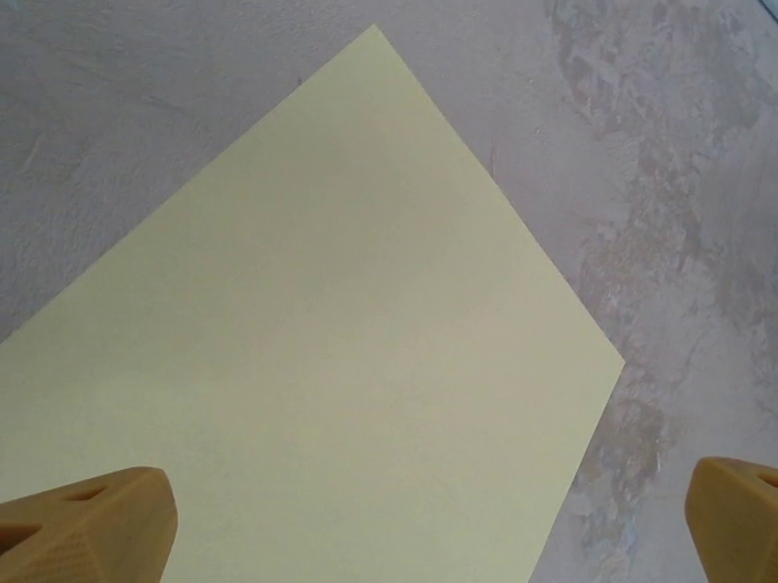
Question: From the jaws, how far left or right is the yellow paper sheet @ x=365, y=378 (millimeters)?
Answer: left by 20 mm

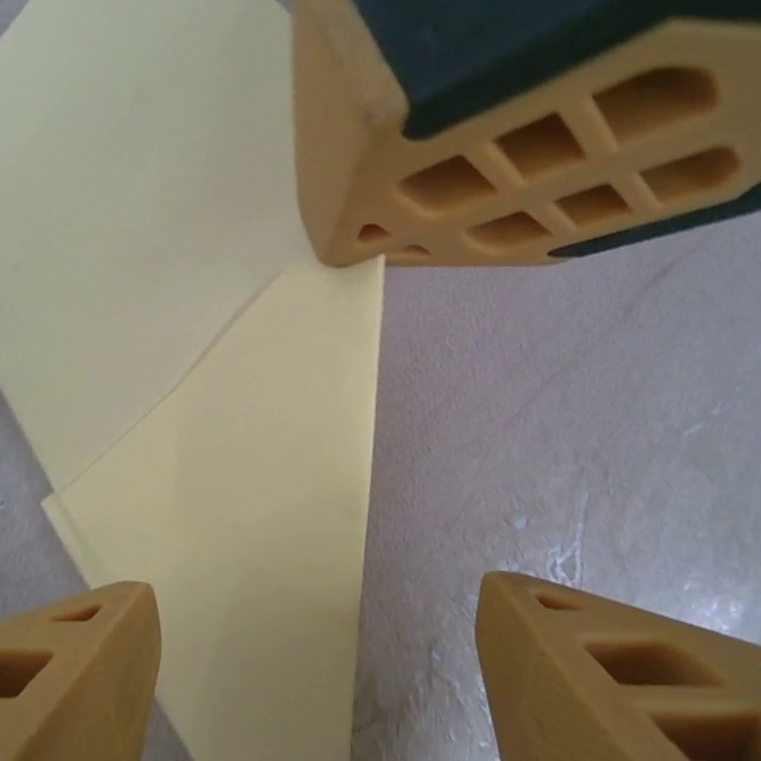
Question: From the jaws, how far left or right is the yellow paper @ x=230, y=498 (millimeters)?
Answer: left by 17 mm

